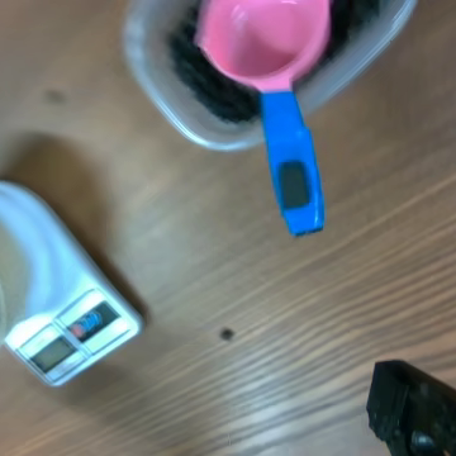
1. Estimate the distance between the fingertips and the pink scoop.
8.8 inches
